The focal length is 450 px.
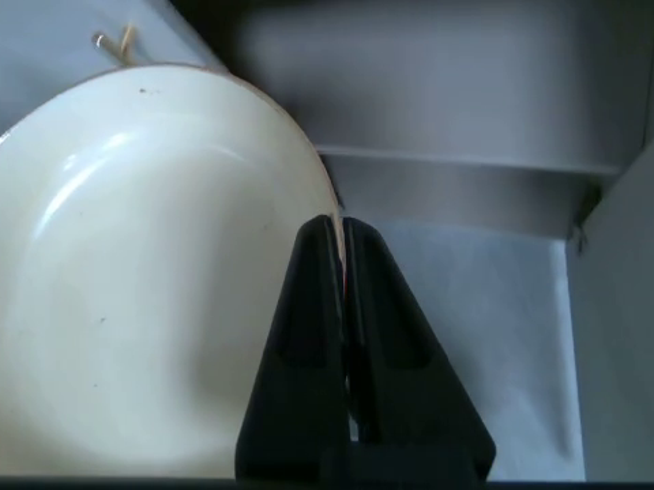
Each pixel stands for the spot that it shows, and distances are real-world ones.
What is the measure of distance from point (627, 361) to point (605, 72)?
0.295 meters

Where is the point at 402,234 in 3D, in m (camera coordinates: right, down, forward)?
(0.154, -0.021, 0.929)

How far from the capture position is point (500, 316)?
2.747ft

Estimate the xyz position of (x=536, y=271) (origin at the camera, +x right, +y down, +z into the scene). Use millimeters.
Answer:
(383, 49, 837)

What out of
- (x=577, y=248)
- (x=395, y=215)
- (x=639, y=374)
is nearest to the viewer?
(x=639, y=374)

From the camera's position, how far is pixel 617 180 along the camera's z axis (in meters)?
0.489

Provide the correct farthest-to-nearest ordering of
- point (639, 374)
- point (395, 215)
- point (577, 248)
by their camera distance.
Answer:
point (395, 215) > point (577, 248) > point (639, 374)

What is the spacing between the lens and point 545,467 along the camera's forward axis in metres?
0.760

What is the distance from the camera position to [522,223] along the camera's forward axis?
2.579ft

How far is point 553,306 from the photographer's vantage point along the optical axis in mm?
812

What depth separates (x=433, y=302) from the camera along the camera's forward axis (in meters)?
0.879

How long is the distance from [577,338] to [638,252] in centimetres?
26.2

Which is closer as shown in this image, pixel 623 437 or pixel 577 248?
pixel 623 437

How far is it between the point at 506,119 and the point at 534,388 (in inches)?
20.88

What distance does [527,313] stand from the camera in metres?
0.823

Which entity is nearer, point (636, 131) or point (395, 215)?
point (636, 131)

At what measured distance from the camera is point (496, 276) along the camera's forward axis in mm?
855

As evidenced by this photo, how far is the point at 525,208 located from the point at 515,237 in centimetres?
10.3

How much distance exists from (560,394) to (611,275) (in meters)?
0.350

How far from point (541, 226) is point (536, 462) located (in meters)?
0.399

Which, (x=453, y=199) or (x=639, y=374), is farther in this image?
(x=453, y=199)

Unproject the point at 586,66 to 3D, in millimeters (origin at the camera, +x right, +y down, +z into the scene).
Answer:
(261, -181, 459)

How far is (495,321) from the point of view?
837 mm
